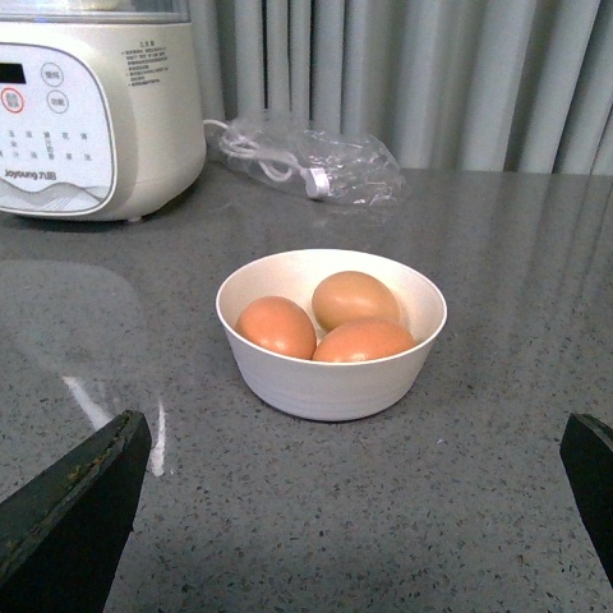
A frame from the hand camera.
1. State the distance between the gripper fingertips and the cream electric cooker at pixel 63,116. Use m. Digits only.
0.392
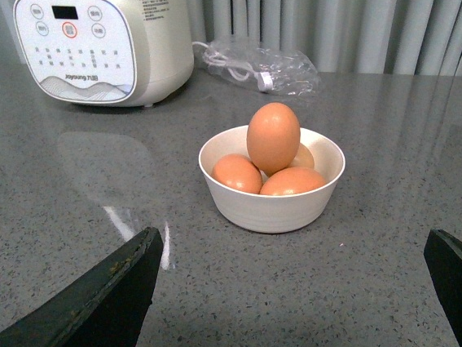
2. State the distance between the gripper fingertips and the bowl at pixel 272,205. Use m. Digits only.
0.126
